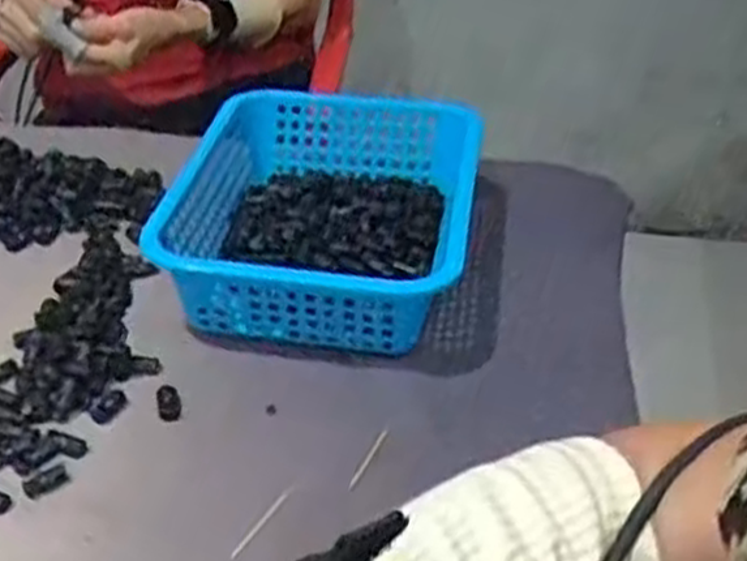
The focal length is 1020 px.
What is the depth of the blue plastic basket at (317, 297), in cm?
80.6
